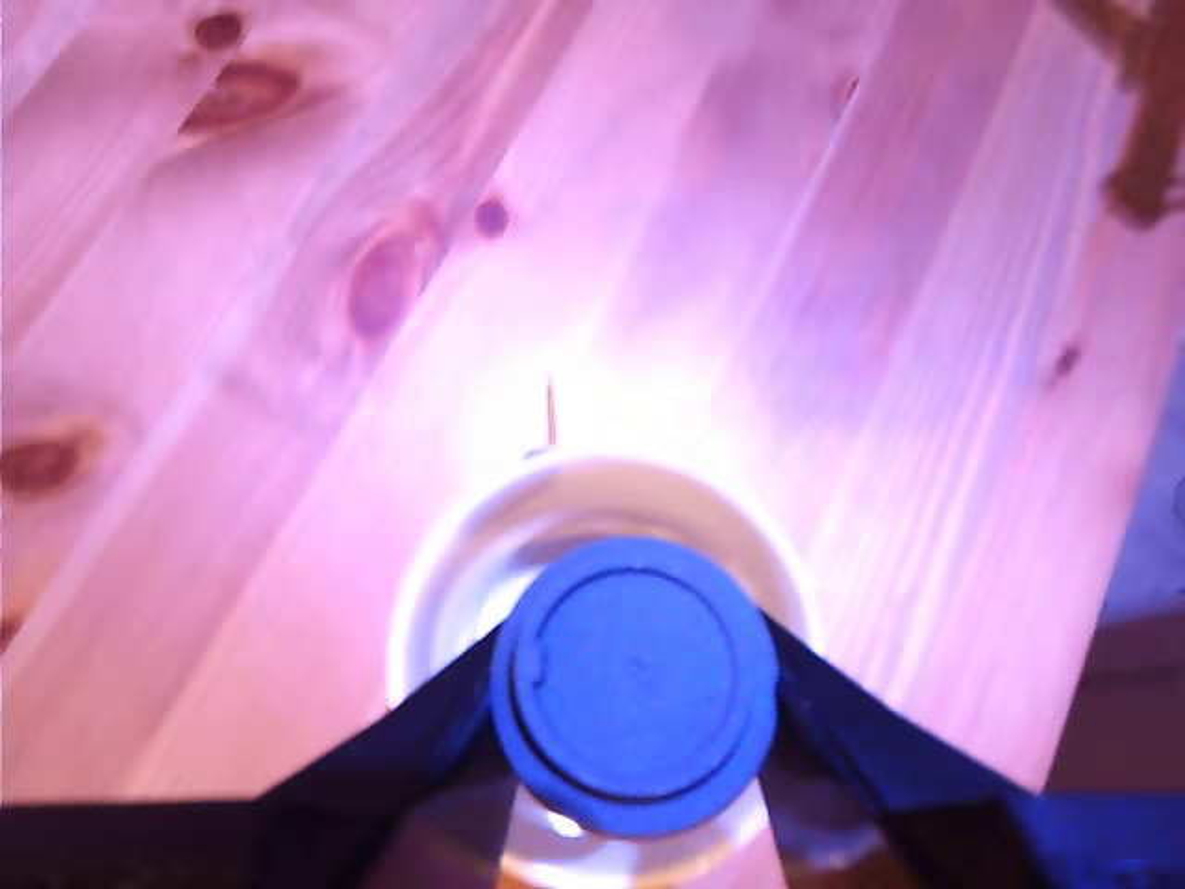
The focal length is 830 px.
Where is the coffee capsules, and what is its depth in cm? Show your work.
Position in the image: (636, 684)
Edge pixels: (626, 835), (641, 539)
Span in pixels = √((641 - 626)² + (835 - 539)²) = 296 px
Physical span ≈ 3.3 cm
Distance = focal length · physical span / span in pixels = 830 · 3.3 / 296 = 9.3 cm
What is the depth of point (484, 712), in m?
0.098
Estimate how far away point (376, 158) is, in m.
0.265
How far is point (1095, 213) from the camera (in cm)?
28.2
